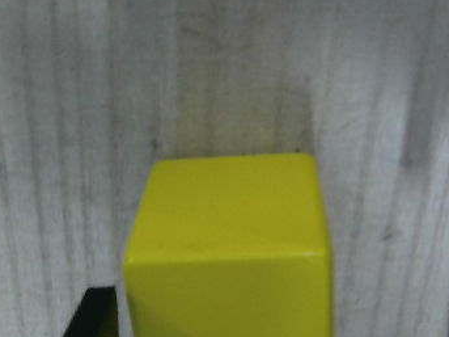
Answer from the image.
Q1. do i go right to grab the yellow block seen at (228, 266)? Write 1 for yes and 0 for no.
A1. 0

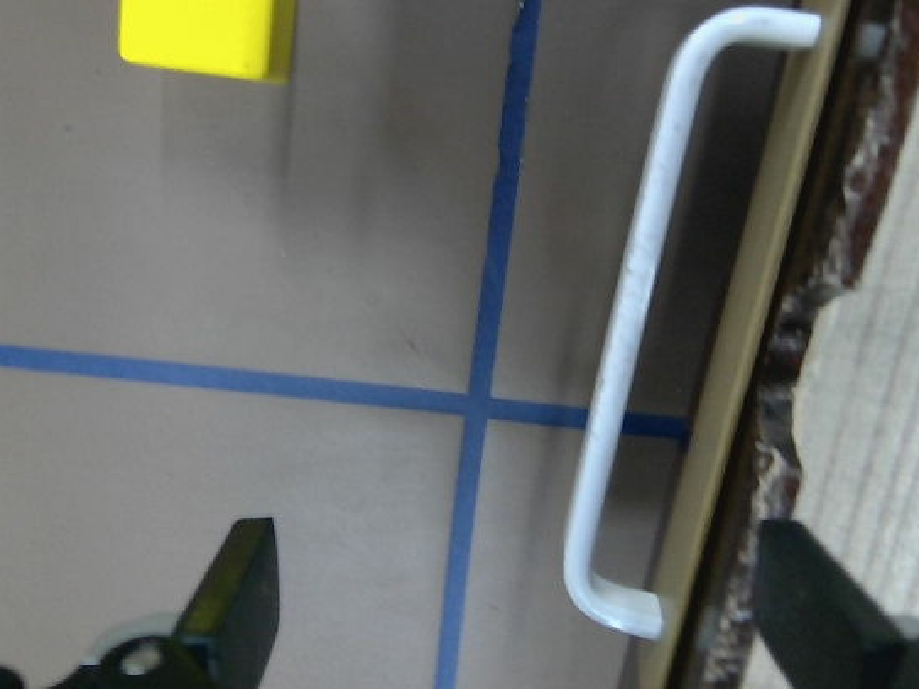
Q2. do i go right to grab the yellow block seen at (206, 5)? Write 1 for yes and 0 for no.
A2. 0

